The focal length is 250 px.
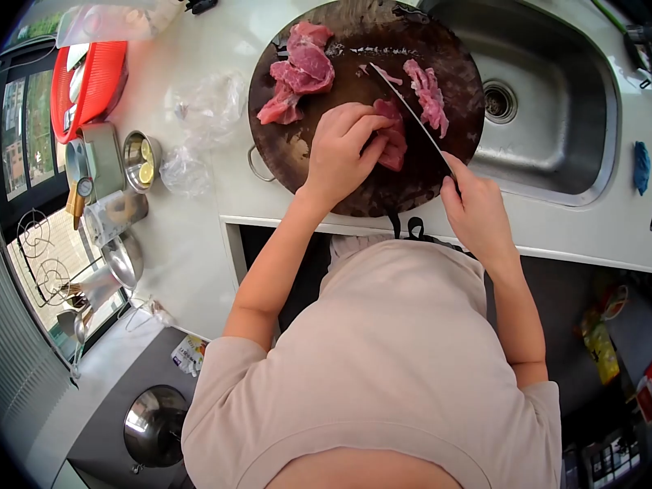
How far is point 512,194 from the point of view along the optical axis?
1.060 feet

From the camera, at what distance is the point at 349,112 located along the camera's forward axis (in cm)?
24.2

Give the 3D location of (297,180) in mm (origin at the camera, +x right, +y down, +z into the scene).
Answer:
(-43, -97, 371)

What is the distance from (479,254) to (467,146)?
15.4cm

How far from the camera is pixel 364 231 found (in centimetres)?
42.5

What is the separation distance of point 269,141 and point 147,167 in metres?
0.36

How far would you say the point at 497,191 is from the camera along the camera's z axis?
214mm

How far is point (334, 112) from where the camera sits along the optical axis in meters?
0.26

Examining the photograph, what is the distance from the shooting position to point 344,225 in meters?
0.45

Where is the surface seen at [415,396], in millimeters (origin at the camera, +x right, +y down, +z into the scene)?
(62, 108, 146)

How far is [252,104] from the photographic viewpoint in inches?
12.91

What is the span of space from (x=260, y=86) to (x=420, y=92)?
0.23 m

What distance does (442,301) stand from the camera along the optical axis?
0.741 ft

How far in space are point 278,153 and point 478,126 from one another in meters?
0.29

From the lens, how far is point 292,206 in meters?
0.32

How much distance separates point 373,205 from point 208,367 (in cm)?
30.9

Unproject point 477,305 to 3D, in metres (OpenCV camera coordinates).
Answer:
(0.213, 0.087, 0.300)
